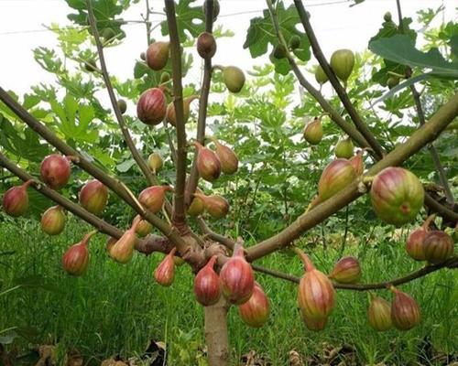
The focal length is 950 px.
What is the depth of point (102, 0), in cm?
165.6
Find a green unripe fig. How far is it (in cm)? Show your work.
Location: (343, 63)
Endpoints: (343, 49), (343, 80)
Apparent size = 80 - 49 = 31 px
Physical size ≈ 4.4 cm
Depth = focal length · physical size / apparent size = 950 · 4.4 / 31 = 134.8 cm
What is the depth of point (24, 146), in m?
1.623
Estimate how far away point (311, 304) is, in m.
1.008
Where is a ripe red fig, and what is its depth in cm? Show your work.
Location: (315, 292)
Endpoints: (301, 252), (321, 319)
Apparent size = √((321 - 301)² + (319 - 252)²) = 70 px
Physical size ≈ 7.5 cm
Depth = focal length · physical size / apparent size = 950 · 7.5 / 70 = 101.8 cm
